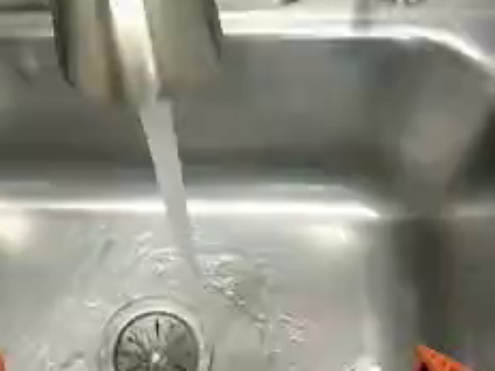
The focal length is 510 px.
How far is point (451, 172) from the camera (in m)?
0.414
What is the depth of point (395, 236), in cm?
49.4
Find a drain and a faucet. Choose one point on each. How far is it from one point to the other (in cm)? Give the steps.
Drain: at (155, 354), depth ≈ 51.1 cm
Faucet: at (136, 22), depth ≈ 14.0 cm
Gap in the image plane ≈ 17.3 cm
Depth gap = 51.1 - 14.0 = 37.1 cm
Distance = √(gap in the image plane² + depth gap²) = √(17.3² + 37.1²) = 40.9 cm
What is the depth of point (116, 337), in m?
0.518
